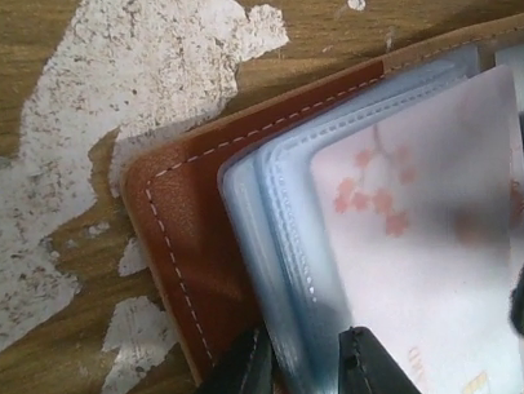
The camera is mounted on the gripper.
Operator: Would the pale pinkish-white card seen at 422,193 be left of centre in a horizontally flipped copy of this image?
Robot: yes
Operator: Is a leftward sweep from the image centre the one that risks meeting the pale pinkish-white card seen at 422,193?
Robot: no
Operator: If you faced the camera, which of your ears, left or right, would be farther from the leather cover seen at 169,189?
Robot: left
